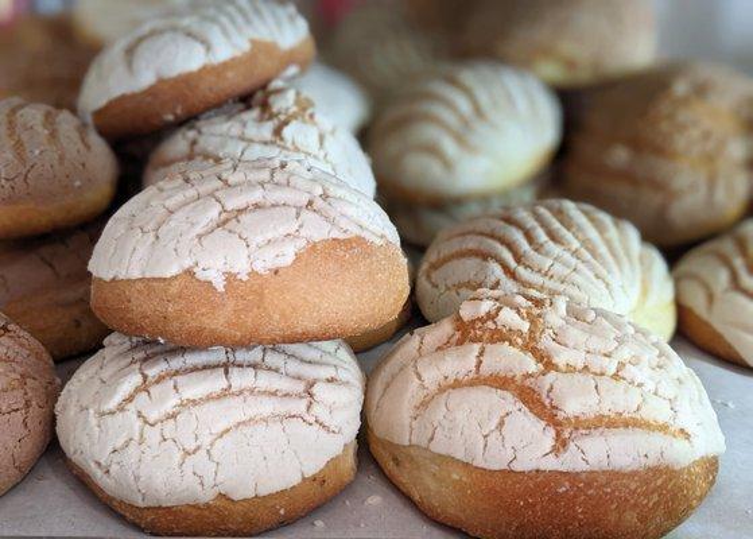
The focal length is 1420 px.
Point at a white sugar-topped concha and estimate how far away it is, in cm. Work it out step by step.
Position in the image: (543, 391)
Edges: (371, 377), (713, 410)
Size in pixels = √((713 − 371)² + (410 − 377)²) = 344 px
Physical size ≈ 12.0 cm
Distance = focal length × physical size / size in pixels = 1420 × 12.0 / 344 = 49.5 cm
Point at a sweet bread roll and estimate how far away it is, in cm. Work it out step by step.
Position in the image: (248, 258)
Edges: (89, 266), (402, 255)
Size in pixels = √((402 − 89)² + (266 − 255)²) = 313 px
Physical size ≈ 10.8 cm
Distance = focal length × physical size / size in pixels = 1420 × 10.8 / 313 = 49.0 cm
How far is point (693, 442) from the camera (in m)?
0.492
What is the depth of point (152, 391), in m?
0.495
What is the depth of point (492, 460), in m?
0.482
